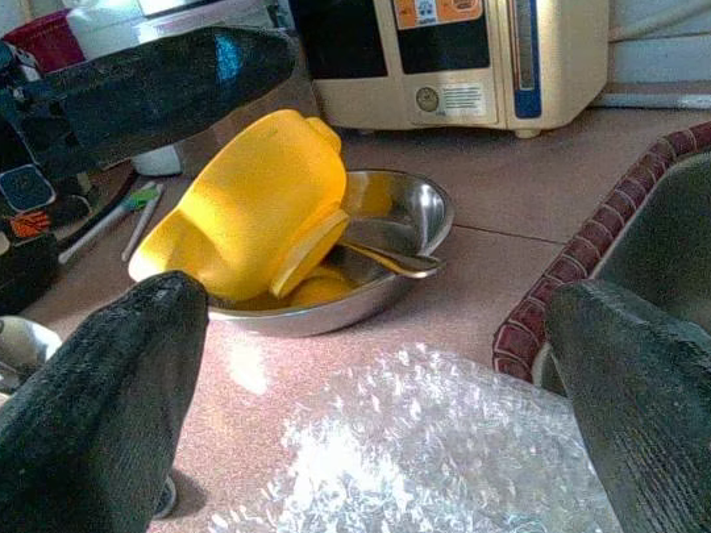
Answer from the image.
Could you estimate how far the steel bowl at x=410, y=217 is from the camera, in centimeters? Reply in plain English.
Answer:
Close to 32.4 cm.
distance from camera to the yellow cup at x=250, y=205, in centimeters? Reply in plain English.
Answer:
About 24.3 cm.
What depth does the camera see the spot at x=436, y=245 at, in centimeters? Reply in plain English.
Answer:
It's 25.6 cm away.
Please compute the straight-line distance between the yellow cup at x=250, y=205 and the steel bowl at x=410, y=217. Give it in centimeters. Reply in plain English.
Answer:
Straight line: 11.5 cm.
